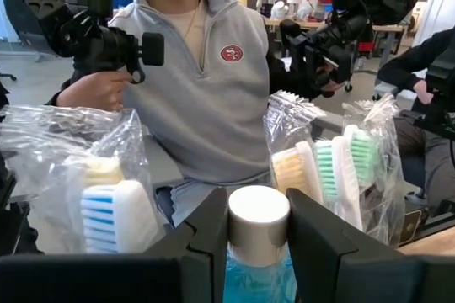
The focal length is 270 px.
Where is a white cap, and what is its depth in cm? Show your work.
Pixel: (259, 207)
Edges: (259, 186), (259, 267)
Apparent span = 267 − 186 = 81 px
Real span ≈ 2.7 cm
Distance = focal length × real span / apparent span = 270 × 2.7 / 81 = 9.0 cm
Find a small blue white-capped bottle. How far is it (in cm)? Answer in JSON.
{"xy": [259, 273], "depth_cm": 9.3}
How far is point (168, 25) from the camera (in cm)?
60.8
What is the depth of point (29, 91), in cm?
306.9
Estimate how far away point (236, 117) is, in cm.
68.9
